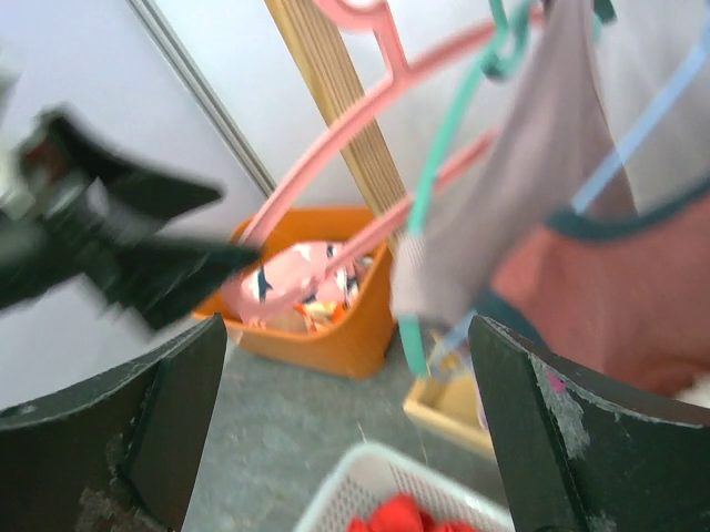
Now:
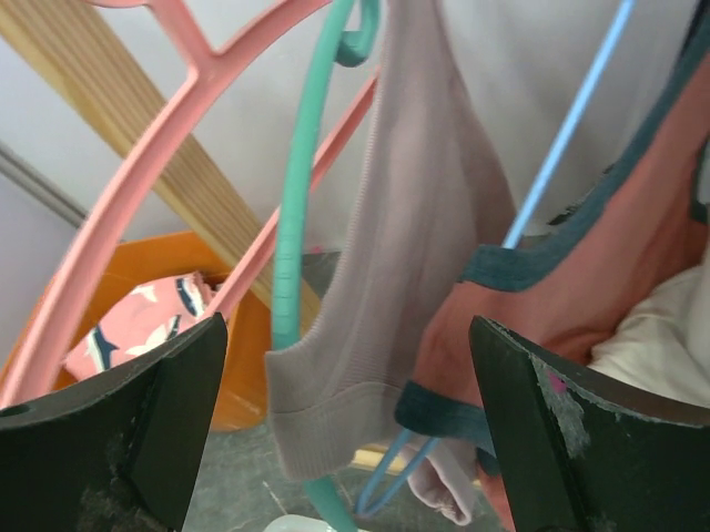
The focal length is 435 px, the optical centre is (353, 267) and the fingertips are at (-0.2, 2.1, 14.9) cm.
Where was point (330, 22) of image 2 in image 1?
[484, 54]
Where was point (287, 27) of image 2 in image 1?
[465, 55]
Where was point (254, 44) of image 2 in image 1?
[437, 66]
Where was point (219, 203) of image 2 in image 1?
[382, 172]
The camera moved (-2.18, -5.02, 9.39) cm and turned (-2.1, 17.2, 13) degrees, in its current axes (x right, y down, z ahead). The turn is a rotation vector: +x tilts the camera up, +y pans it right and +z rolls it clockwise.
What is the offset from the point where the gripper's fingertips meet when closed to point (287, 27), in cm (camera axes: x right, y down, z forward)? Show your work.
In image 1: (465, 55)
Lens distortion: small, but there's too little parallax to triangulate reliably
Depth ≈ 25.6 cm
Right of the camera ≈ -3.9 cm
Down from the camera ≈ -14.3 cm
From the fingertips = (right, down, depth) − fingertips = (-3.9, -14.3, 25.6) − (-0.2, 2.1, 14.9) = (-3.7, -16.4, 10.7) cm
If I closed now, would that point be between the fingertips? no
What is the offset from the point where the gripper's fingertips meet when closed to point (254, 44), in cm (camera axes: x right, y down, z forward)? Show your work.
In image 1: (437, 66)
Lens distortion: small
With the camera's turn undone = (437, 66) rotated by (2.1, -17.2, -13) degrees = (256, 47)
Parallax in y = 47 − 44 = 3 px, too small to triangulate
Depth ≈ 24.2 cm
Right of the camera = (x − centre x) × depth ÷ focal length = (254 − 353) × 24.2 ÷ 435 = -5.5 cm
Down from the camera = (y − centre y) × depth ÷ focal length = (44 − 267) × 24.2 ÷ 435 = -12.4 cm
From the fingertips = (right, down, depth) − fingertips = (-5.5, -12.4, 24.2) − (-0.2, 2.1, 14.9) = (-5.3, -14.5, 9.3) cm
If I closed now, would that point be between the fingertips? no
